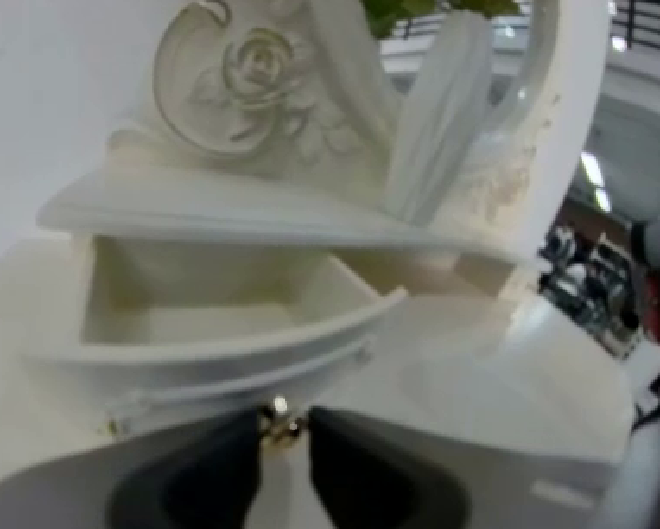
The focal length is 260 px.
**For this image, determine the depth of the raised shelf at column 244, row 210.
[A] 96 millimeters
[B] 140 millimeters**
[B]

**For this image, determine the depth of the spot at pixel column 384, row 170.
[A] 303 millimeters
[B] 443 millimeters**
[A]

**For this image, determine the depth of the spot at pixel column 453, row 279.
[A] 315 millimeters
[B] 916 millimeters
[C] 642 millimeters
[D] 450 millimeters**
[D]

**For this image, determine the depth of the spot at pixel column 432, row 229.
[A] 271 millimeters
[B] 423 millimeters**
[A]

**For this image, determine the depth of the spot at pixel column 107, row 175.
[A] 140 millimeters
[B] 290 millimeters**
[A]

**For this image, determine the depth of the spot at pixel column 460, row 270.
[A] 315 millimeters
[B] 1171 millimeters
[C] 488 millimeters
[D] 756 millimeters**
[C]

